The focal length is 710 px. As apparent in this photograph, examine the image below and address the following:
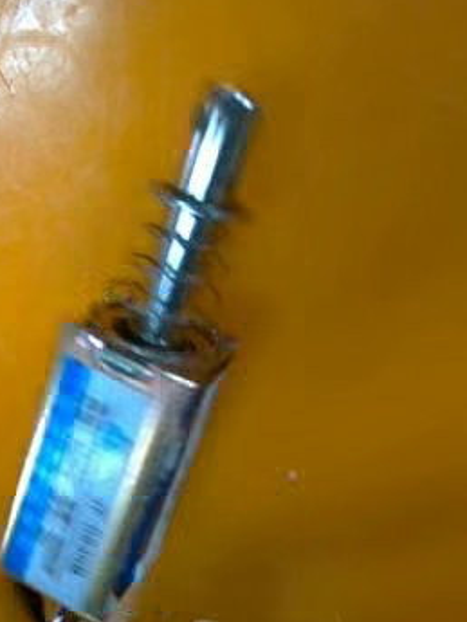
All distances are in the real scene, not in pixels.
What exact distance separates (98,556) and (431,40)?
0.064 meters

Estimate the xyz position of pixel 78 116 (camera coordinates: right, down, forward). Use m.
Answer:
(-0.016, -0.020, 0.071)

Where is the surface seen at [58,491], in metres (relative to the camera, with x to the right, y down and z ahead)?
(-0.020, 0.020, 0.077)

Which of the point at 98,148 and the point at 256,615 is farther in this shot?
the point at 256,615

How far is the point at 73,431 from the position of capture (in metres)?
0.075

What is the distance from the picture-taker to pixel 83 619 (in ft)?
0.294

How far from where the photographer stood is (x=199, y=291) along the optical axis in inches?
3.06

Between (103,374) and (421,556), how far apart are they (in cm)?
4.9

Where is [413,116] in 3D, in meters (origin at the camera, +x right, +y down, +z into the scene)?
(0.018, -0.019, 0.075)

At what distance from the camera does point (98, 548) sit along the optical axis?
0.257 feet

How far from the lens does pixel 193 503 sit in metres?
0.087

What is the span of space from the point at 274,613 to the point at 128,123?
65 millimetres

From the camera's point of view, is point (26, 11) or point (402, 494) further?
point (402, 494)

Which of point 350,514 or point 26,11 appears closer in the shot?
point 26,11

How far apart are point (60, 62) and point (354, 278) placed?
0.038 m

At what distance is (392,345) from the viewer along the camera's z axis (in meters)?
0.083

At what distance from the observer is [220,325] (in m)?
0.080

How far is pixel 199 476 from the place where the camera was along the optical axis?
8.5 centimetres

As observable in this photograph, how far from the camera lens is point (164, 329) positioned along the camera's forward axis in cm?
7.6

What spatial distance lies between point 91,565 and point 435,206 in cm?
5.5
